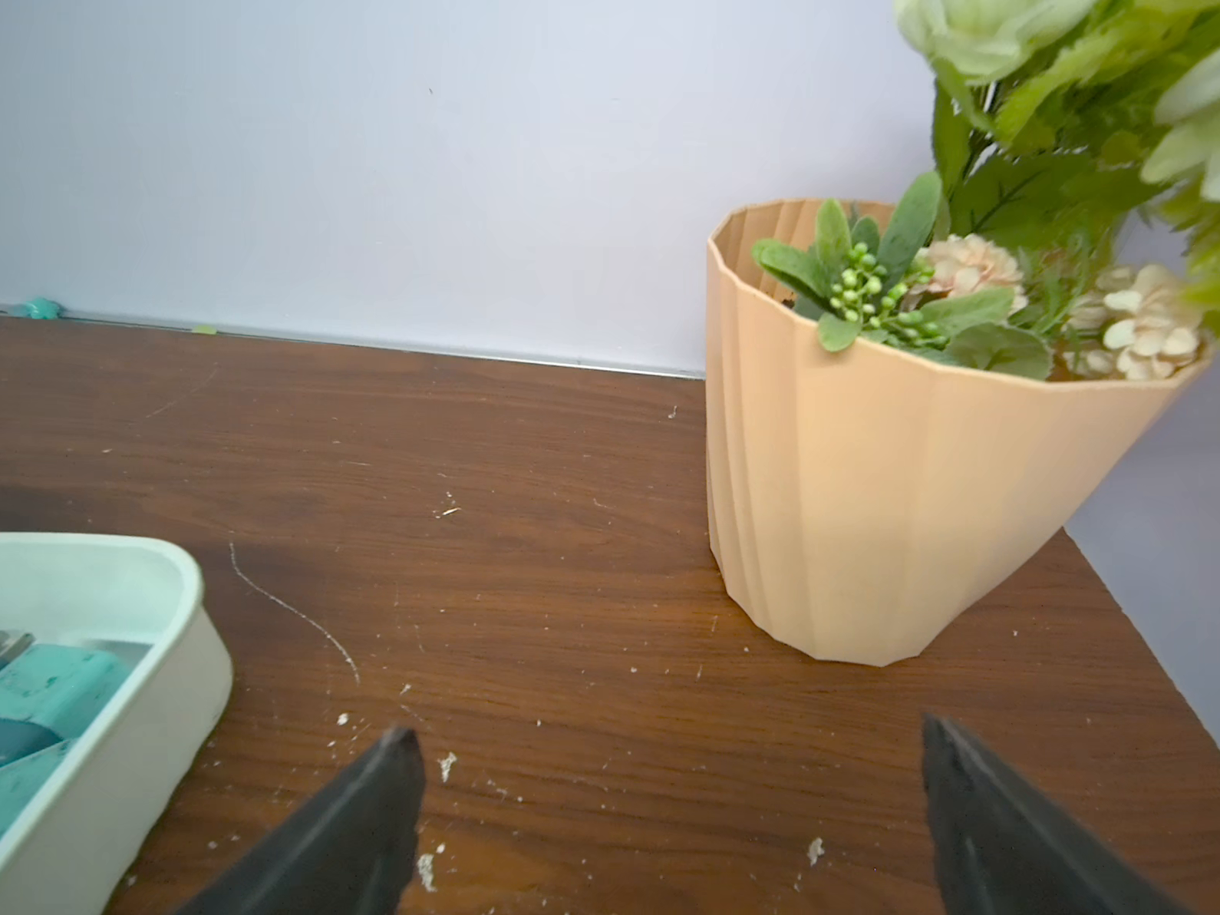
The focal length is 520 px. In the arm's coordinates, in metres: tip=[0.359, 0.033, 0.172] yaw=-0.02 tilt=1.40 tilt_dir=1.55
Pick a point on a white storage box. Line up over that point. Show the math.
White storage box: at (89, 589)
Spot straight below the gripper: below the image
Offset right in the image ≈ -0.273 m
Offset up in the image ≈ 0.118 m
Image right, in the arm's axes = (cos(yaw), sin(yaw)) = (cos(-0.02), sin(-0.02)) = (1.000, -0.020)
Image up, in the arm's axes = (-sin(yaw), cos(yaw)) = (0.020, 1.000)
Move = offset right × image right + offset up × image up = -0.273 × (1.000, -0.020) + 0.118 × (0.020, 1.000) = (-0.271, 0.123) m
Target = tip + move = (0.359, 0.033) + (-0.271, 0.123) = (0.088, 0.156) m
Distance to move = √((-0.271)² + 0.123²) = 0.298 m
Lined up before the move (within 0.02 m)? 0.298 ≥ 0.02, so no
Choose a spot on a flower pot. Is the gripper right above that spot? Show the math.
Flower pot: at (897, 471)
Spot straight below the gripper: below the image
Offset right in the image ≈ 0.085 m
Offset up in the image ≈ 0.103 m
Image right, in the arm's axes = (cos(yaw), sin(yaw)) = (cos(-0.02), sin(-0.02)) = (1.000, -0.020)
Image up, in the arm's axes = (-sin(yaw), cos(yaw)) = (0.020, 1.000)
Move = offset right × image right + offset up × image up = 0.085 × (1.000, -0.020) + 0.103 × (0.020, 1.000) = (0.087, 0.101) m
Target = tip + move = (0.359, 0.033) + (0.087, 0.101) = (0.446, 0.134) m
Distance to move = √(0.087² + 0.101²) = 0.133 m
Lined up (within 0.02 m)? 0.133 ≥ 0.02, so no
